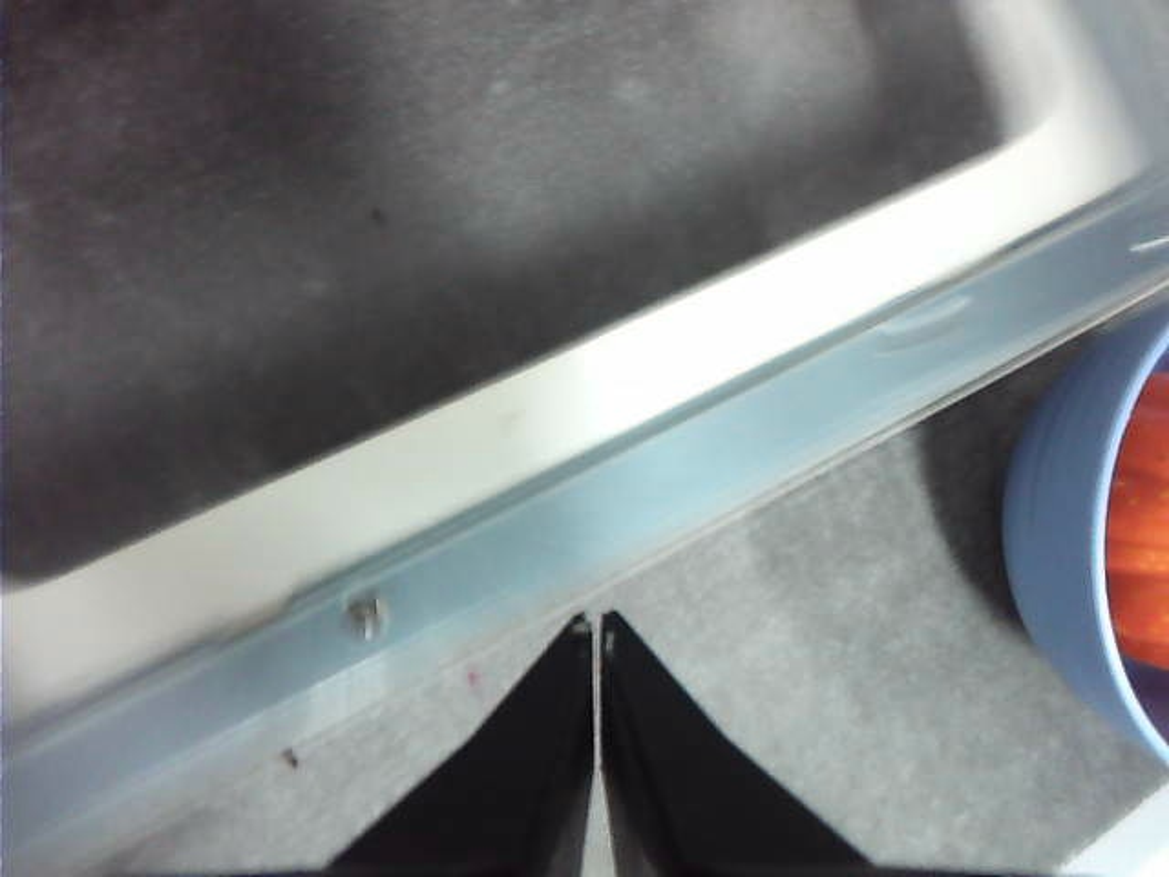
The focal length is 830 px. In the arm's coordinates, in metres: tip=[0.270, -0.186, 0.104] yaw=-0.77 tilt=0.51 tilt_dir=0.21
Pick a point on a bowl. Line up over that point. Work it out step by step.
Bowl: pixel (1069, 446)
Where the gripper would land: (539, 602)
Offset right in the picture ≈ 0.136 m
Offset up in the picture ≈ 0.032 m
Picture right, in the arm's axes = (cos(yaw), sin(yaw)) = (cos(-0.77), sin(-0.77)) = (0.718, -0.696)
Picture up, in the arm's axes = (-sin(yaw), cos(yaw)) = (0.696, 0.718)
Move = offset right × picture right + offset up × picture up = 0.136 × (0.718, -0.696) + 0.032 × (0.696, 0.718) = (0.120, -0.072) m
Target = tip + move = (0.270, -0.186) + (0.120, -0.072) = (0.390, -0.258) m
Length of the move = √(0.120² + (-0.072)²) = 0.140 m
Lined up already (within 0.02 m)? 0.140 ≥ 0.02, so no
